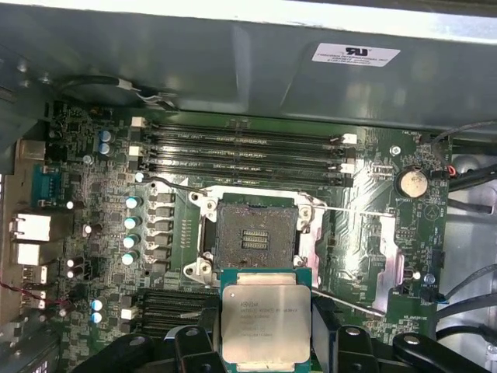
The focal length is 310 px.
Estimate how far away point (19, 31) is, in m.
0.117
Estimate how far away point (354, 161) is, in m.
0.219
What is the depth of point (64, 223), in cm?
22.0
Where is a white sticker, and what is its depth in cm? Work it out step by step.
Pixel: (331, 54)
Edges: (316, 51), (392, 58)
Apparent size = sqrt((392 - 316)^2 + (58 - 51)^2) = 76 px
Actual size ≈ 3.0 cm
Distance = focal length * actual size / apparent size = 310 * 3.0 / 76 = 12.2 cm
